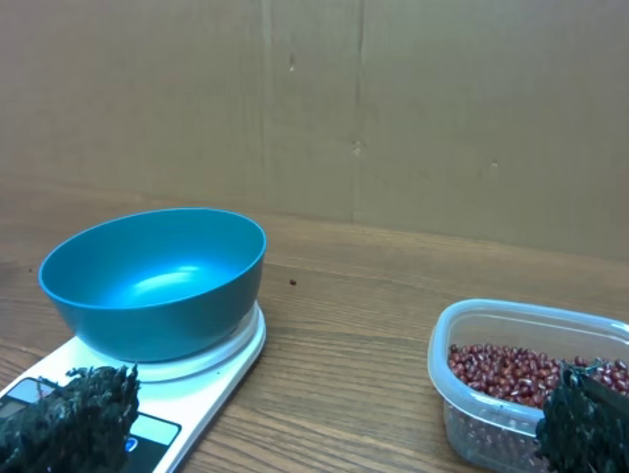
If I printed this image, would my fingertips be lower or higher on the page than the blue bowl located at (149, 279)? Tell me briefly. In the image, the fingertips appear lower than the blue bowl located at (149, 279).
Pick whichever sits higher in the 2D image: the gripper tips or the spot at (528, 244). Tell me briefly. In the 2D image, the spot at (528, 244) appears higher than the gripper tips.
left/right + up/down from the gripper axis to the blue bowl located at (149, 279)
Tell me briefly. Move 18.6 cm left and 13.3 cm down.
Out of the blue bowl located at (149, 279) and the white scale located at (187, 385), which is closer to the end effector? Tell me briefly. That's the white scale.
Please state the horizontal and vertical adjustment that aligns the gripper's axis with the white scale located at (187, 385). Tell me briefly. The gripper should go 11.8 cm left and 16.0 cm down.
